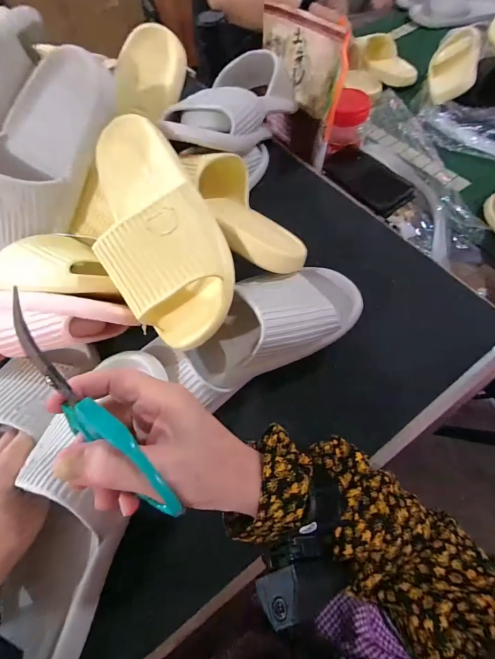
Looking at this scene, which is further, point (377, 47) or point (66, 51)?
point (377, 47)

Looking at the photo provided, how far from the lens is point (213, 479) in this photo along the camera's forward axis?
18.6cm

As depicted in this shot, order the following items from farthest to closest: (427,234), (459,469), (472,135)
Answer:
1. (459,469)
2. (472,135)
3. (427,234)

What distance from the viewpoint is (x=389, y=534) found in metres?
0.249

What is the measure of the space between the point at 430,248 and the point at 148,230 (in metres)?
0.505

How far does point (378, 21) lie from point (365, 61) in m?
0.387

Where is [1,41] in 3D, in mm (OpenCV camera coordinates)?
(-239, -282, 316)

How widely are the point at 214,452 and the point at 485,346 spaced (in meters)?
0.342

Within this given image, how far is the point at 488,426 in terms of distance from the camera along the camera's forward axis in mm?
719

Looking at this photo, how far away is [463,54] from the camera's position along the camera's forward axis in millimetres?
718

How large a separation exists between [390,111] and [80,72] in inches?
25.23

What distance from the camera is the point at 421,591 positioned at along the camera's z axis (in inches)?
9.00

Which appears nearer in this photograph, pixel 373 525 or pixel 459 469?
pixel 373 525

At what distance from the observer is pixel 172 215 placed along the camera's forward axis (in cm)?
27.4

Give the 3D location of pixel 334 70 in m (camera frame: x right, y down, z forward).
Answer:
(0.137, -0.411, 0.488)

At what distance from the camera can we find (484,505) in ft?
3.348

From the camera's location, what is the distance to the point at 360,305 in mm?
331

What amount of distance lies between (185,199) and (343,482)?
27.4cm

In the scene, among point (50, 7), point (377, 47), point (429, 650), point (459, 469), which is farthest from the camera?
point (50, 7)

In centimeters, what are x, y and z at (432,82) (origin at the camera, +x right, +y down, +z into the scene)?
(44.7, -60.1, 73.8)

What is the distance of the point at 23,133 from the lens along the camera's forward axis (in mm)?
350

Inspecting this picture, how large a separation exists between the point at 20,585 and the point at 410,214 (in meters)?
0.731

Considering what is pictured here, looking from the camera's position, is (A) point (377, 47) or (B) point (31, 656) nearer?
(B) point (31, 656)
